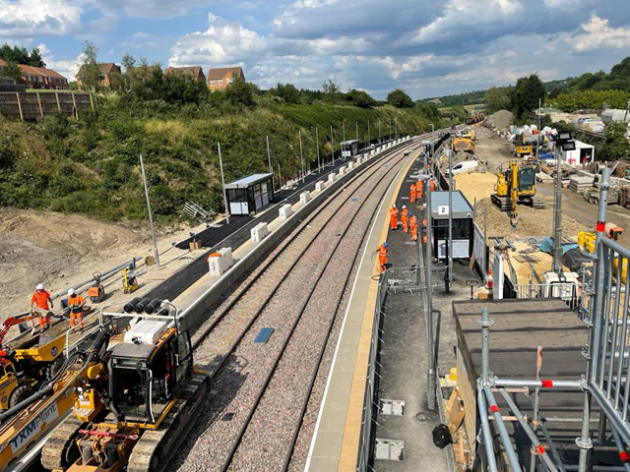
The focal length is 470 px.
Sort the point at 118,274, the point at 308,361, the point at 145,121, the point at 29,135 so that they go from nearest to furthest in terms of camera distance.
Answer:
the point at 308,361 → the point at 118,274 → the point at 29,135 → the point at 145,121

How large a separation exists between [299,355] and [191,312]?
5.02 metres

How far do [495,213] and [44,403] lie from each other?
3141 centimetres

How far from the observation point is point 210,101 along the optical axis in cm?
6319

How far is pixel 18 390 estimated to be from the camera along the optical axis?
39.0ft

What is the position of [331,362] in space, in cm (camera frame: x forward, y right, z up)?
(1486, 52, -404)

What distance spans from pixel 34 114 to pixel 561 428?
48.3m

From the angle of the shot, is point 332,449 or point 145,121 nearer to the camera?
point 332,449

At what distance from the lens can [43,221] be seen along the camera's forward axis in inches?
1212

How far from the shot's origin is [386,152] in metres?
77.6

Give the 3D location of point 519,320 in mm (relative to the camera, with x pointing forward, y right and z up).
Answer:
(10406, 4567, -1882)

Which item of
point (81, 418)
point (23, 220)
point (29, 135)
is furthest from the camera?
point (29, 135)

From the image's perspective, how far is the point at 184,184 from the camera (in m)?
40.9

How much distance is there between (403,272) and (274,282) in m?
6.02

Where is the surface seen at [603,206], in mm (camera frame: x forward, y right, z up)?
(3988, 2476, 257)

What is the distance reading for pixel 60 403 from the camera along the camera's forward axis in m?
11.2

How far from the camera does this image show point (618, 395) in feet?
12.5

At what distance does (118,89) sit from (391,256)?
47.0 meters

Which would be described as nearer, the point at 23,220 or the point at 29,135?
the point at 23,220

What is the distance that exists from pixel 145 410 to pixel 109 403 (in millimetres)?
774

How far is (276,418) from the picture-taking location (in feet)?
40.3

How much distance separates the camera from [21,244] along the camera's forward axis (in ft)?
91.7

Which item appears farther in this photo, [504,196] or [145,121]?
[145,121]
